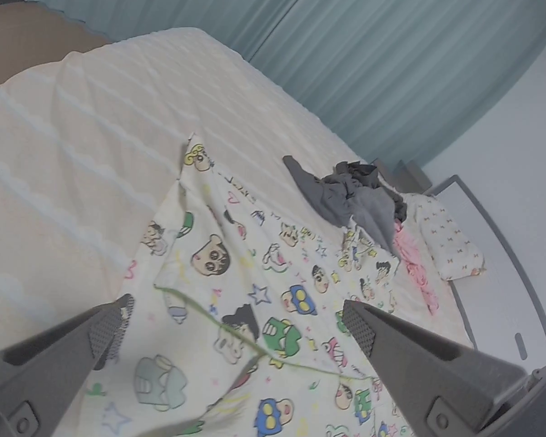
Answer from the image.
Operator: Could you work out the distance between the surface at <111, 195> and the surface at <358, 6> in cm?
Robot: About 159.9 centimeters
Operator: Could you work out the distance between the surface at <250, 151> and the surface at <208, 168> in cm?
Robot: About 20.1 centimeters
Operator: Could you work out the distance between the surface at <225, 71> and the surface at <258, 182> in cm?
Robot: About 52.9 centimeters
Operator: Along the viewing direction, how far away is the surface at <358, 6> in cm?
Robot: About 102.1 centimeters
